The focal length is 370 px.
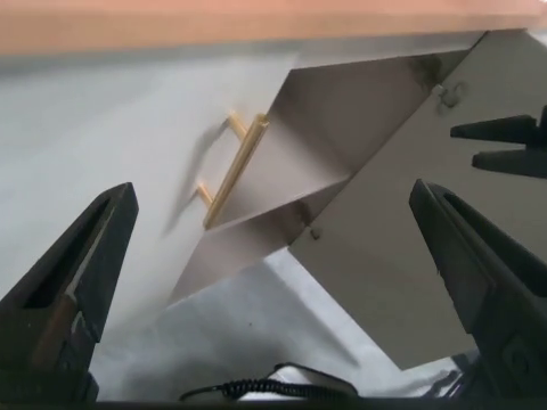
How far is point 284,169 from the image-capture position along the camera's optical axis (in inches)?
25.02

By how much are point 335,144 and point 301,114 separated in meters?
0.091

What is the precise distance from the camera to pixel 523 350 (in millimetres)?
82

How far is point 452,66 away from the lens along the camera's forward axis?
22.29 inches

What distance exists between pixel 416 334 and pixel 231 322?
409 mm

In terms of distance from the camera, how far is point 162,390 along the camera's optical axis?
741mm

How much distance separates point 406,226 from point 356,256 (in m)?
0.147

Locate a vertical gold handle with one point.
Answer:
[233, 171]

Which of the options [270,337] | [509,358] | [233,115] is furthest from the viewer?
[270,337]

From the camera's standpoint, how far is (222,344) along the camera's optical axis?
0.853m

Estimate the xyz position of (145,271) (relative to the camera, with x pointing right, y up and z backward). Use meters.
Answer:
(-0.167, -0.087, -0.477)

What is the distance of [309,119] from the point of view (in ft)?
2.510

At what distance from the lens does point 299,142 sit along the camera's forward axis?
695 millimetres

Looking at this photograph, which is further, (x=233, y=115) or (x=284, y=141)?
(x=284, y=141)

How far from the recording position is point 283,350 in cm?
92.6

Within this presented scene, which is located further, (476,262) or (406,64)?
(406,64)

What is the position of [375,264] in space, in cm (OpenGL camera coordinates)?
(21.1, -12.4, -78.9)

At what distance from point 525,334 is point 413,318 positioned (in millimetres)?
772
